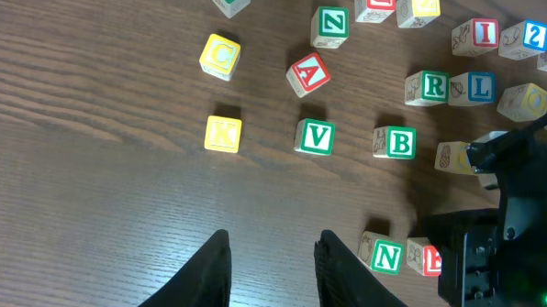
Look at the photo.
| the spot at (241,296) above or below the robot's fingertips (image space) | below |
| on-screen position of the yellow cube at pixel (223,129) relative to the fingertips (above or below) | above |
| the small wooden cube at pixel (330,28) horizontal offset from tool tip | right by 5.7 centimetres |
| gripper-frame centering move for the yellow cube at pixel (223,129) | left by 4.2 centimetres; down by 3.5 centimetres |
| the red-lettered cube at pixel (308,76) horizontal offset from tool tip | right by 3.5 centimetres |
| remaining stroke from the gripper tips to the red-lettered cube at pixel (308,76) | 20.6 centimetres |
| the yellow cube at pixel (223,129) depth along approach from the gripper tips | 17.4 centimetres |
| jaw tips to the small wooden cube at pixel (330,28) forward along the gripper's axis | 23.1 centimetres |
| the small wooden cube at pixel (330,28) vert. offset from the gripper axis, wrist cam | up by 4.5 centimetres |
